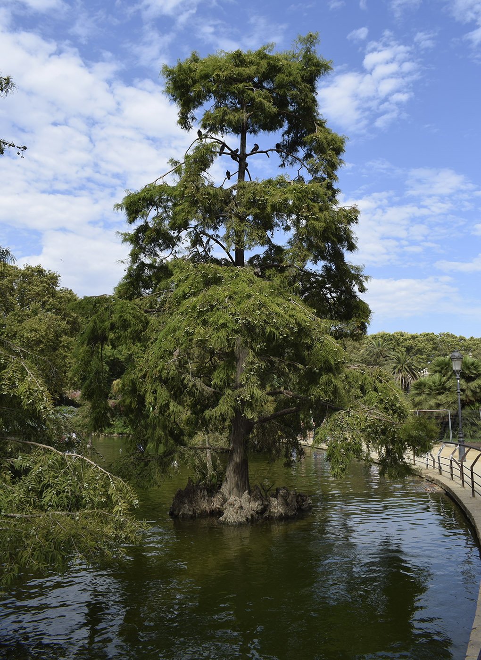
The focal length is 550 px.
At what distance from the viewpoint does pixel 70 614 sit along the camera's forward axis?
9.60 meters

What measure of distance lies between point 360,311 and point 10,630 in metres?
13.3

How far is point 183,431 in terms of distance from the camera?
1827cm

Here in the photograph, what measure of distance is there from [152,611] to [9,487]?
4.76 metres

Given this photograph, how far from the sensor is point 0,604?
33.5 feet

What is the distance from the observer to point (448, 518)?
16.2 m

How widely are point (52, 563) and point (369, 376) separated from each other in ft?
34.3

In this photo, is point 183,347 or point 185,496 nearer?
point 183,347

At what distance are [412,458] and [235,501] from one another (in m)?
12.9

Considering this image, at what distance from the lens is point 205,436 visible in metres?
23.6

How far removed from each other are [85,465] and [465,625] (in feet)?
21.1

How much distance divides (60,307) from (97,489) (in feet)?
126

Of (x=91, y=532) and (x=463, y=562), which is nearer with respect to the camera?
(x=91, y=532)

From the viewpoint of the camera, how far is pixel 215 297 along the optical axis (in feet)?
45.7

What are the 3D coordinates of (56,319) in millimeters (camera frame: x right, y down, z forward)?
(-13770, -795, 41344)

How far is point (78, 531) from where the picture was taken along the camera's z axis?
6.12 meters

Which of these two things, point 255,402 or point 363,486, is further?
point 363,486

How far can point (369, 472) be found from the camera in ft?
93.4

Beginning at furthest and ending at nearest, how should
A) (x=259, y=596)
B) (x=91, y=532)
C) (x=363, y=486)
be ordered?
(x=363, y=486) → (x=259, y=596) → (x=91, y=532)

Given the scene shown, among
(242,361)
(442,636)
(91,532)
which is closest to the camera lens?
(91,532)

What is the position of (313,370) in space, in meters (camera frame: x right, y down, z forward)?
(2.02, 1.11, 15.22)

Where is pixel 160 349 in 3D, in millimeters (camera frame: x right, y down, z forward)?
(-2109, 501, 14469)

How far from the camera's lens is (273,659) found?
304 inches
